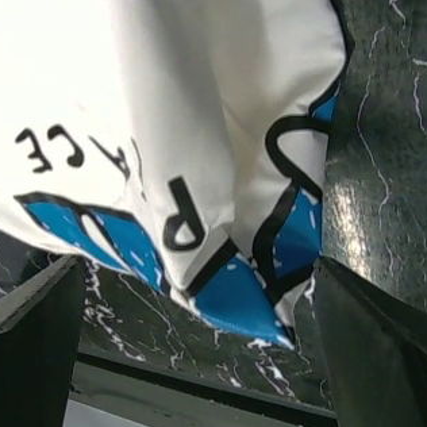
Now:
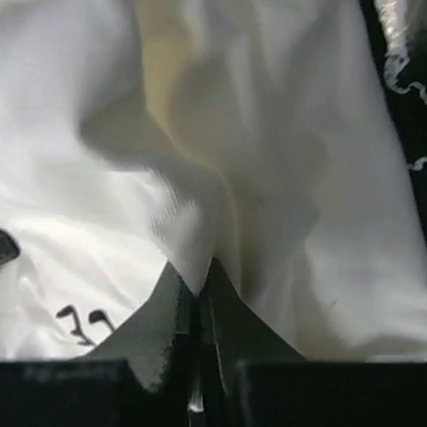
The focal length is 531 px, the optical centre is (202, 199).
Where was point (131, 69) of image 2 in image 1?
out of view
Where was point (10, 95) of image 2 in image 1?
out of view
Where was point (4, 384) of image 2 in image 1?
on the gripper
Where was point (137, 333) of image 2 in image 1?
on the gripper
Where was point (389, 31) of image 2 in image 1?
out of view
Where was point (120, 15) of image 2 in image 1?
out of view
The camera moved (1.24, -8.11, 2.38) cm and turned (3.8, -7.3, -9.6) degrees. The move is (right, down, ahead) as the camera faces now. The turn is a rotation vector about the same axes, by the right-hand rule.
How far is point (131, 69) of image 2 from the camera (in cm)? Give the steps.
Match in image 1: out of view, so can't triangulate
Depth ≈ 13.0 cm
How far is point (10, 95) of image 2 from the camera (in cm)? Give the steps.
Match in image 1: out of view, so can't triangulate
Depth ≈ 15.0 cm
